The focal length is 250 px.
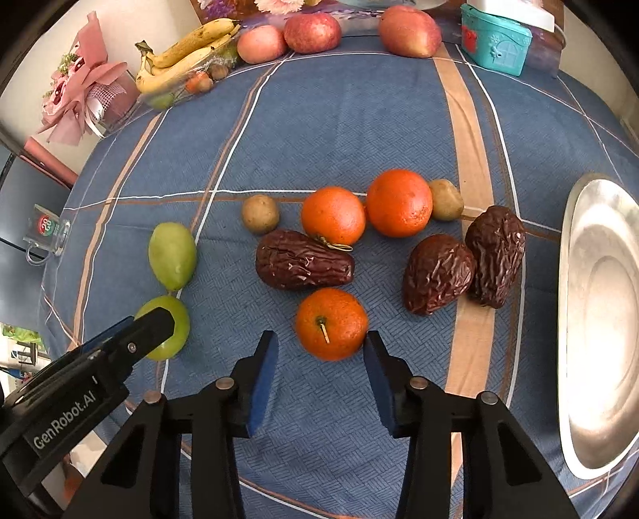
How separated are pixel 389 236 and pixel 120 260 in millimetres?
261

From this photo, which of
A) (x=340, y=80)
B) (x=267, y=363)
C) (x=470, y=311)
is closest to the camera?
(x=267, y=363)

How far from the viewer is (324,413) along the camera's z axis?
120mm

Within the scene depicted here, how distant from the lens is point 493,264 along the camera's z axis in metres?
0.099

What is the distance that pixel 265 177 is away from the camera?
0.173 m

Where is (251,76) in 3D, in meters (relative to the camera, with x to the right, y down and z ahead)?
(-0.086, -0.254, 0.231)

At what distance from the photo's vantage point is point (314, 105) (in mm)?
181

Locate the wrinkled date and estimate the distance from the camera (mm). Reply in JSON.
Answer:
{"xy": [304, 259], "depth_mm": 121}

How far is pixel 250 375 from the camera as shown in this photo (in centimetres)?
8.0

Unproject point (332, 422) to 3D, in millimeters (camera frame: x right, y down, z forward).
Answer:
(8, 82, 117)

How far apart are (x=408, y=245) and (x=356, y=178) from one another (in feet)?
0.190

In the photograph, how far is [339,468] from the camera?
106mm

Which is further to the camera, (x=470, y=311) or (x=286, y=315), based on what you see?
(x=286, y=315)

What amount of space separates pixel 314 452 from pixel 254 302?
0.099 metres

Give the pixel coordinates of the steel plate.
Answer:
(598,319)

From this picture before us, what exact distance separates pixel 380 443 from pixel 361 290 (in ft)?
0.291

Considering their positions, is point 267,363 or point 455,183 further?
point 455,183

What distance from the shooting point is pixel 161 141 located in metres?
0.244

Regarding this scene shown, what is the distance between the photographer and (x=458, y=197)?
0.118 m
